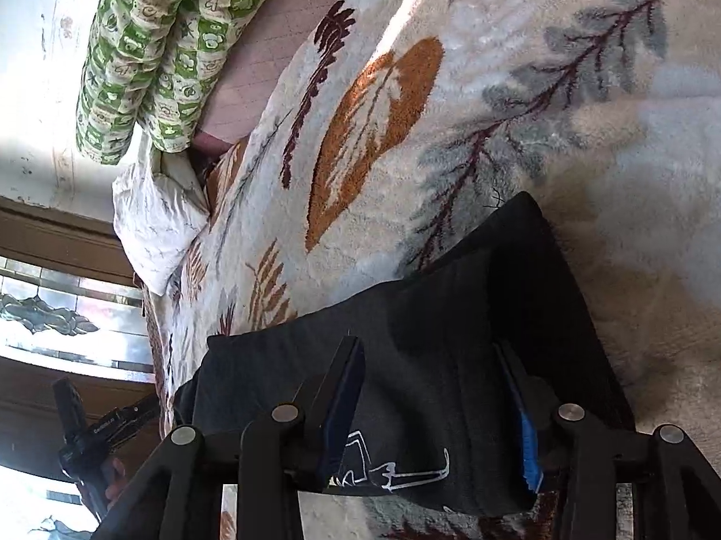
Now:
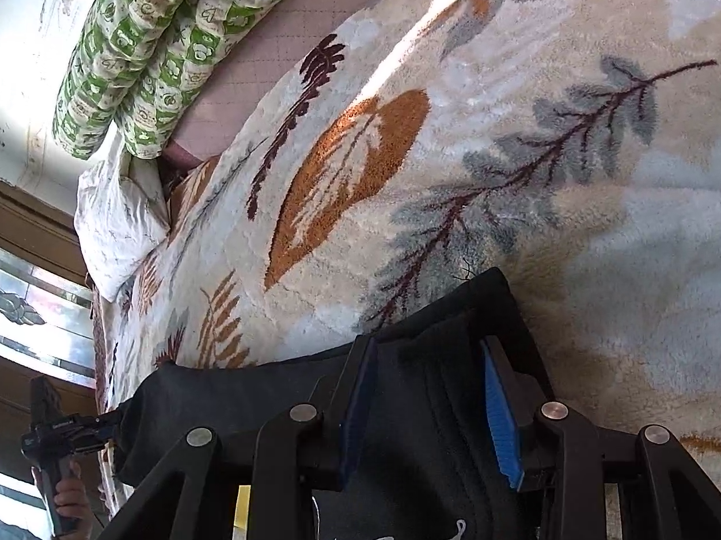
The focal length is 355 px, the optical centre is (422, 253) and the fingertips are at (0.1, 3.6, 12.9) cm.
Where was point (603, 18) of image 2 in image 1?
out of view
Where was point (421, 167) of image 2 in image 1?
[443, 108]
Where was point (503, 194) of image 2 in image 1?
[523, 121]
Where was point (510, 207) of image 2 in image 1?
[531, 132]
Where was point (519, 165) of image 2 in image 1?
[537, 92]
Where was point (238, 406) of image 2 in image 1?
[287, 360]
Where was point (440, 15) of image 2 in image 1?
out of view
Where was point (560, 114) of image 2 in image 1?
[571, 38]
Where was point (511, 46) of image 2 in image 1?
out of view
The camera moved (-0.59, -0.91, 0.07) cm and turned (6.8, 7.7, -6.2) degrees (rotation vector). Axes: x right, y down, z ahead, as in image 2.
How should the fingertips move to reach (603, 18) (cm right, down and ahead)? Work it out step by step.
In image 1: out of view, so can't triangulate
Estimated depth: about 14.4 cm
Right of the camera: about 10.0 cm
Down from the camera: about -13.0 cm
From the fingertips = (right, down, depth) - fingertips = (10.0, -13.0, 14.4) - (0.1, 3.6, 12.9) = (9.9, -16.6, 1.5) cm
Between the fingers? no
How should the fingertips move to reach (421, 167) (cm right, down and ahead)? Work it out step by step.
In image 1: (443, 108)
Lens distortion: too large to triangulate
Estimated depth: about 18.3 cm
Right of the camera: about 0.0 cm
Down from the camera: about -4.6 cm
From the fingertips = (right, down, depth) - fingertips = (0.0, -4.6, 18.3) - (0.1, 3.6, 12.9) = (-0.1, -8.2, 5.4) cm
Between the fingers? no
